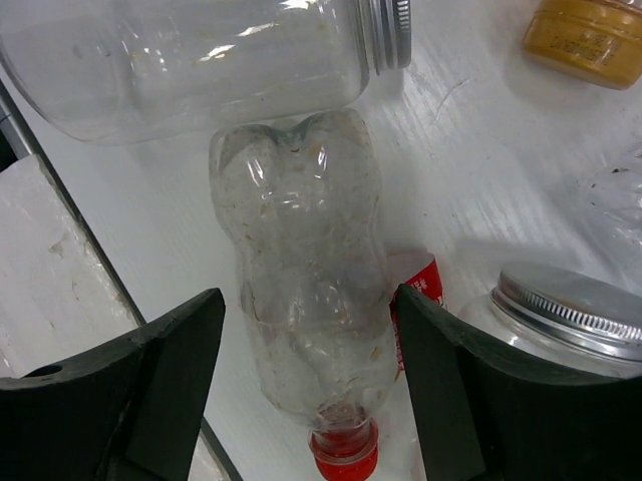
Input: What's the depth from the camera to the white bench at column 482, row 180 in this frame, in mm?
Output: 167 mm, roughly.
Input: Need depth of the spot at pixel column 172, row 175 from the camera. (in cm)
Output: Estimated at 19.2 cm.
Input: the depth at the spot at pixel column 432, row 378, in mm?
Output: Estimated at 100 mm.
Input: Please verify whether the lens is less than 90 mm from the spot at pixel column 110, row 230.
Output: No
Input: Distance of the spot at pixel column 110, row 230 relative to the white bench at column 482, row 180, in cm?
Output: They're about 18.2 cm apart.
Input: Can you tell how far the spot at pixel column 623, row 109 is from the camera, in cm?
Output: It's 15.2 cm away.
